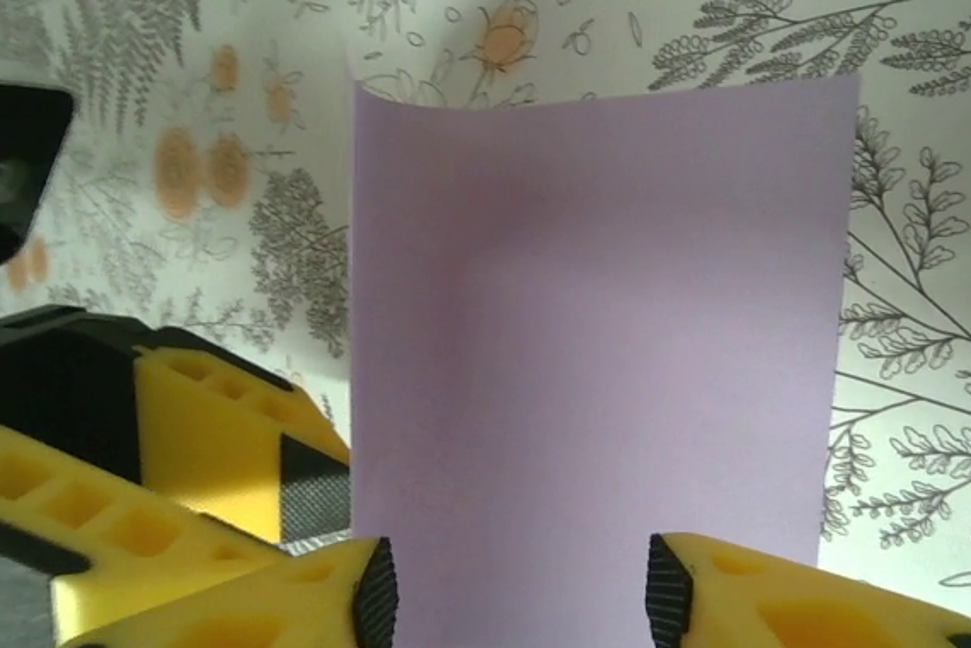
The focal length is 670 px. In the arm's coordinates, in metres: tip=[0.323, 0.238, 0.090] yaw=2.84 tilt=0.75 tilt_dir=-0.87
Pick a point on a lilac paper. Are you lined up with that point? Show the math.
Lilac paper: pixel (598, 285)
Going straight down, the gripper lands at: (721, 446)
Offset right in the image ~ -0.032 m
Offset up in the image ~ 0.037 m
Image right, in the arm's axes = (cos(yaw), sin(yaw)) = (cos(2.84), sin(2.84)) = (-0.955, 0.297)
Image up, in the arm's axes = (-sin(yaw), cos(yaw)) = (-0.297, -0.955)
Move = offset right * image right + offset up * image up = -0.032 * (-0.955, 0.297) + 0.037 * (-0.297, -0.955) = (0.020, -0.045) m
Goal = tip + move = (0.323, 0.238) + (0.020, -0.045) = (0.343, 0.193) m
Length of the move = sqrt(0.020**2 + (-0.045)**2) = 0.049 m
Lined up (within 0.02 m)? 0.049 >= 0.02, so no
